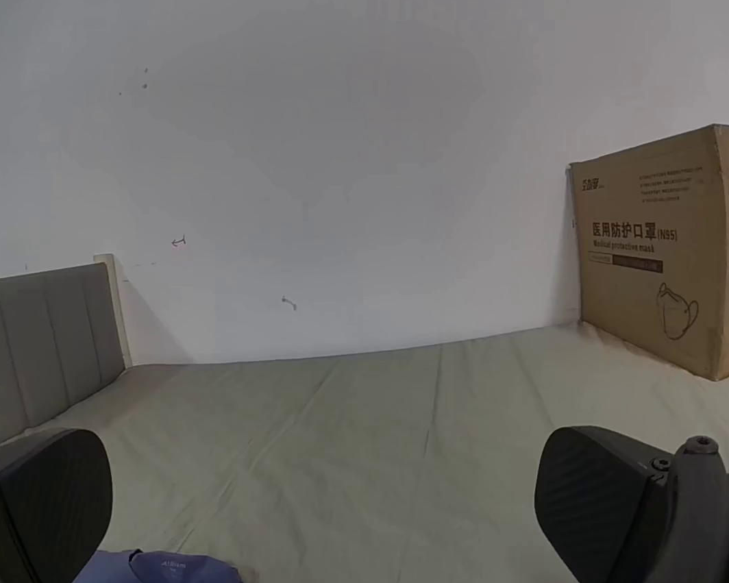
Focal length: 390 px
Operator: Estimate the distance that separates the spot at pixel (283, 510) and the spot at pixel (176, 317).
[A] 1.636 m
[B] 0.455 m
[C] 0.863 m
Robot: C
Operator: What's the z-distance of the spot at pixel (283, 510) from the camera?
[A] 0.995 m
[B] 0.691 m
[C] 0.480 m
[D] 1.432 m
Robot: C
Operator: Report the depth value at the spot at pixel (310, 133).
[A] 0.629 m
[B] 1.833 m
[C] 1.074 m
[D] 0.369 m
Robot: C
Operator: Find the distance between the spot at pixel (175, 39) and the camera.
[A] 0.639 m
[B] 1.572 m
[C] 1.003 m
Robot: C
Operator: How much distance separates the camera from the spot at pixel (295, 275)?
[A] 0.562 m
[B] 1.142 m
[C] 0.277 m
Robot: B
